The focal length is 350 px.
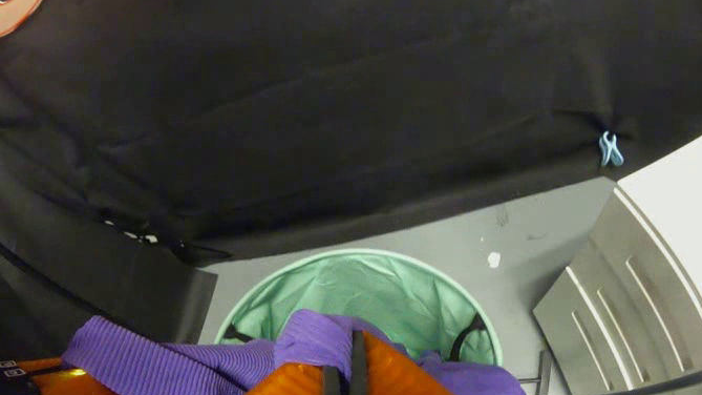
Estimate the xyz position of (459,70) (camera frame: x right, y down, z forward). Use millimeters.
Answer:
(252, -331, 698)

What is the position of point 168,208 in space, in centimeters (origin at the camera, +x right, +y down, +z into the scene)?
(-53.8, 3.7, 88.7)

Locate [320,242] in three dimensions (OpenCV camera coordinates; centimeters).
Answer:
(-10.6, 17.8, 116.3)

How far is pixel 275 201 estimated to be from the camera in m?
0.958

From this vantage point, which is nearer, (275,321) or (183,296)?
(275,321)

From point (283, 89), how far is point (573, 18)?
2.467 feet

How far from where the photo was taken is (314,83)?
2.165ft

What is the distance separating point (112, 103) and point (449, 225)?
1080 mm

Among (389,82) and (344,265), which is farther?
(389,82)

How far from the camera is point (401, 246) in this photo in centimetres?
112.8

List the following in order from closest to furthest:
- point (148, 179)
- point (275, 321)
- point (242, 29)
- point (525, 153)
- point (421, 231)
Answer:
1. point (242, 29)
2. point (275, 321)
3. point (148, 179)
4. point (525, 153)
5. point (421, 231)

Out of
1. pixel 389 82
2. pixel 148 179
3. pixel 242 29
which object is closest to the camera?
pixel 242 29

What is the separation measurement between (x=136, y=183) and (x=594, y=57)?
1.346 m

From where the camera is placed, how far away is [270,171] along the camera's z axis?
85.2 cm

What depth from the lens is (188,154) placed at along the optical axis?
74.3 cm

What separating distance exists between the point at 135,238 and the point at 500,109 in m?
1.189

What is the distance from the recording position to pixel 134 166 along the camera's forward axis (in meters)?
0.731

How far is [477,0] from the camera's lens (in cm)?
55.1

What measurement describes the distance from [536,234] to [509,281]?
0.211 m

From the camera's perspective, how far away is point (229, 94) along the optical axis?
24.99 inches

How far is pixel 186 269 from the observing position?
1111 mm

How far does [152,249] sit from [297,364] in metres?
1.096

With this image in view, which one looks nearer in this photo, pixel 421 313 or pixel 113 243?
pixel 421 313
